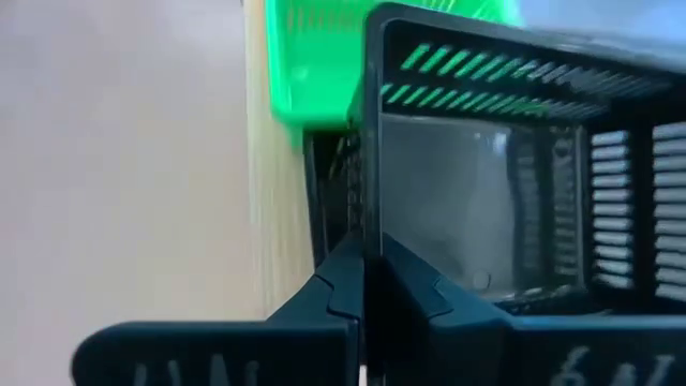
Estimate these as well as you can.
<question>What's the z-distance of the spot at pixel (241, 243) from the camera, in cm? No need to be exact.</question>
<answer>34 cm.</answer>
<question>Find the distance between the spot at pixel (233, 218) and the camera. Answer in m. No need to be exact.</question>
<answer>0.34 m.</answer>
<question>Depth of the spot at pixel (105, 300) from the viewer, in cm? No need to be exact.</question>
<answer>30 cm.</answer>
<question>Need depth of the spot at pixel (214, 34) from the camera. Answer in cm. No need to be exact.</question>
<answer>40 cm.</answer>
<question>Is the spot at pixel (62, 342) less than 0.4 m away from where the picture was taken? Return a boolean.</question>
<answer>True</answer>
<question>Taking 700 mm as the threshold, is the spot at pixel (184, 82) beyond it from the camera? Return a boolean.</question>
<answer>False</answer>
